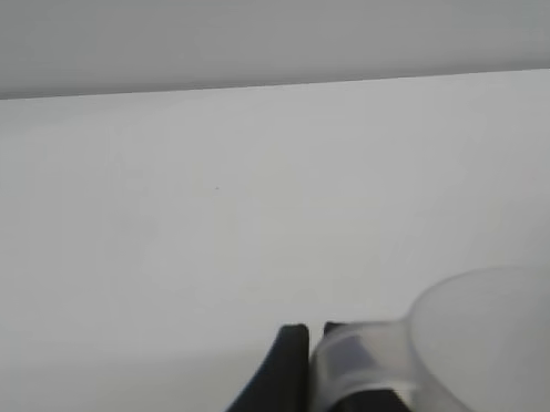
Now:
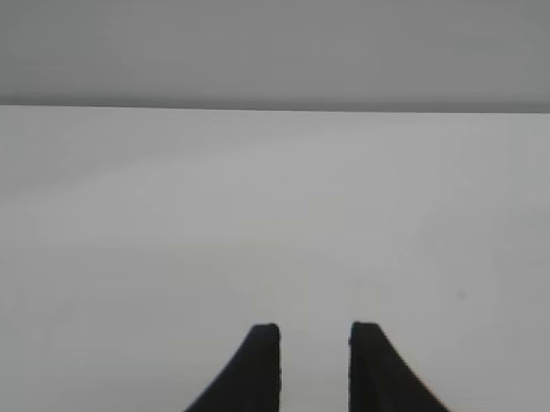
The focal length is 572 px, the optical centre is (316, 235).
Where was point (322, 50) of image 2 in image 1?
[118, 23]
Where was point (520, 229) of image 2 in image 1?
[314, 168]
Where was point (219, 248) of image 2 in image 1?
out of view
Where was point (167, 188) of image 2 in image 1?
out of view
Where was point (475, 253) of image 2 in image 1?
[260, 190]
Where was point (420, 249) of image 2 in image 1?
[200, 191]
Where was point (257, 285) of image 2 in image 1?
[3, 233]
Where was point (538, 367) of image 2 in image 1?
[302, 283]
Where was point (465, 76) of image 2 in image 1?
[275, 45]
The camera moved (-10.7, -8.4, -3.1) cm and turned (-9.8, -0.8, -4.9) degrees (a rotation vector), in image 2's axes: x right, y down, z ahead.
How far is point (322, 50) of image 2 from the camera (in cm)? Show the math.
In image 1: (118, 23)
Lens distortion: small
Corrected for the turn = (118, 23) rotated by (9.8, 0.8, 4.9) degrees = (135, -113)
Shift in x = 135 − 322 = -187 px
Pixels from centre = 135 − 316 = -181 px
Depth = (focal length × move right − pixels from centre × move ahead) / shift = (572 × (-10.7) − (-181) × (-3.1)) / (-187) = (-6120.4 − 561.1) / (-187) = -6681.5 / (-187) = 35.7 cm
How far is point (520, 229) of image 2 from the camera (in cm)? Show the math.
In image 1: (314, 168)
Lens distortion: small
Corrected for the turn = (314, 168) rotated by (9.8, 0.8, 4.9) degrees = (332, 66)
Shift in x = 332 − 520 = -188 px
Pixels from centre = 332 − 316 = 16 px
Depth = (focal length × move right − pixels from centre × move ahead) / shift = (572 × (-10.7) − 16 × (-3.1)) / (-188) = (-6120.4 − (-49.6)) / (-188) = -6070.8 / (-188) = 32.3 cm
